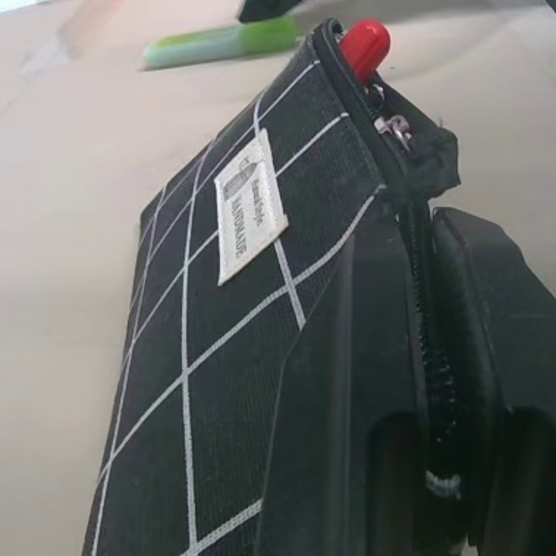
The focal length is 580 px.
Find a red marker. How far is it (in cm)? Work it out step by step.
Location: (364, 46)
Edges: (348, 31), (380, 63)
Size in pixels = sqrt((380 - 348)^2 + (63 - 31)^2) = 45 px
Physical size: about 1.6 cm
Distance from the camera = focal length * physical size / size in pixels = 580 * 1.6 / 45 = 20.6 cm
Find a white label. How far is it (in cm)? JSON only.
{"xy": [251, 217], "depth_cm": 16.4}
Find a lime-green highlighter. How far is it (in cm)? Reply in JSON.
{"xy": [267, 35], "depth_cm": 39.1}
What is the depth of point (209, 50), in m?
0.41
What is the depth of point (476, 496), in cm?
6.3
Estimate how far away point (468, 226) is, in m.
0.09
